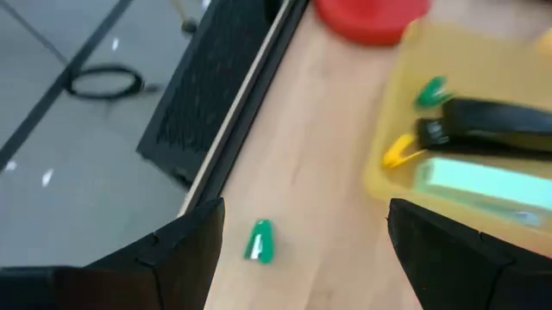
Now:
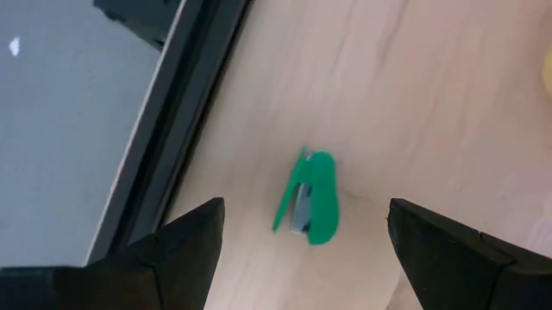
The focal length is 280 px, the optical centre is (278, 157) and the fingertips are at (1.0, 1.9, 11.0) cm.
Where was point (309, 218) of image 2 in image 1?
[261, 251]
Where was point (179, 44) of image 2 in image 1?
[206, 176]
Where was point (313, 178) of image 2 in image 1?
[262, 232]
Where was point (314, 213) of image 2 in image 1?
[263, 248]
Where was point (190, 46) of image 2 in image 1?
[210, 179]
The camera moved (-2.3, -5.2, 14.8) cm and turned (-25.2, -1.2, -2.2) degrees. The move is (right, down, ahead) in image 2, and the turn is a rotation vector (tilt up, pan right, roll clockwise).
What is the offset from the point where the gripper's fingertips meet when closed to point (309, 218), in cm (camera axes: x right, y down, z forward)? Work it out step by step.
In image 1: (261, 251)
Lens distortion: small
Corrected for the turn = (261, 251) rotated by (25.2, 1.2, 2.2) degrees = (267, 124)
Disparity in y = 124 - 218 = -94 px
Pixels from centre = 124 - 157 = -33 px
Depth = (focal length * move down - pixels from centre * move ahead) / disparity = (280 * (-5.2) - (-33) * 14.8) / (-94) = (-1456 - (-488.4)) / (-94) = -967.6 / (-94) = 10.3 cm
Right of the camera = (x - centre x) * depth / focal length = (309 - 278) * 10.3 / 280 = 1.1 cm
Down from the camera = (y - centre y) * depth / focal length = (218 - 157) * 10.3 / 280 = 2.2 cm
Offset = (right, down, depth) - fingertips = (1.1, 2.2, 10.3) - (1.0, 1.9, 11.0) = (0.1, 0.3, -0.7) cm
Between the fingers? yes
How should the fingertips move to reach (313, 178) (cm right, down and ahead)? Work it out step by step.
In image 1: (262, 232)
Lens distortion: small
Corrected for the turn = (262, 232) rotated by (25.2, 1.2, 2.2) degrees = (268, 106)
Disparity in y = 106 - 178 = -72 px
Pixels from centre = 106 - 157 = -51 px
Depth = (focal length * move down - pixels from centre * move ahead) / disparity = (280 * (-5.2) - (-51) * 14.8) / (-72) = (-1456 - (-754.8)) / (-72) = -701.2 / (-72) = 9.7 cm
Right of the camera = (x - centre x) * depth / focal length = (313 - 278) * 9.7 / 280 = 1.2 cm
Down from the camera = (y - centre y) * depth / focal length = (178 - 157) * 9.7 / 280 = 0.7 cm
Offset = (right, down, depth) - fingertips = (1.2, 0.7, 9.7) - (1.0, 1.9, 11.0) = (0.2, -1.2, -1.3) cm
Between the fingers? maybe
